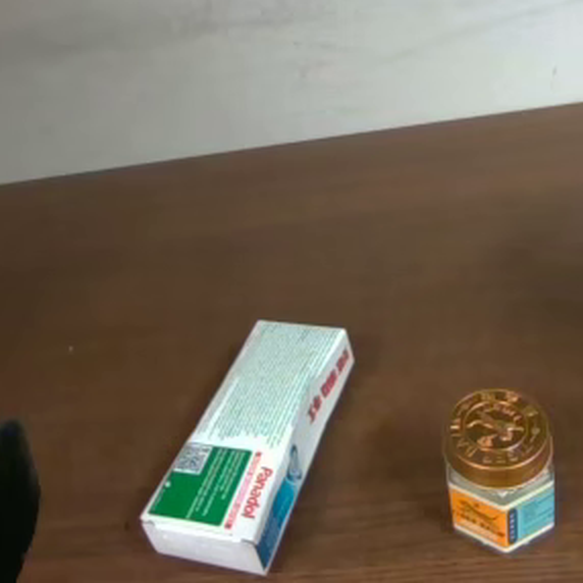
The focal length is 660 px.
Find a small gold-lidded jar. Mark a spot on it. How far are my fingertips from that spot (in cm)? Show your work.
Where the fingertips would meet: pixel (355, 452), depth ≈ 9.5 cm
Small gold-lidded jar: pixel (496, 437), depth ≈ 23.8 cm
Ahead = object depth − fingertip depth = 23.8 − 9.5 = 14.3 cm
Right of the fingertips ≈ 4.9 cm
Down from the fingertips ≈ 4.5 cm
Total distance = √(ahead² + right² + down²) = √(14.3² + 4.9² + 4.5²) = 15.8 cm
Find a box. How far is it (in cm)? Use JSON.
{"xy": [217, 514], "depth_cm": 25.1}
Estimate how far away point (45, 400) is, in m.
0.37
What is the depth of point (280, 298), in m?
0.42
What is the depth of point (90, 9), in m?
0.58
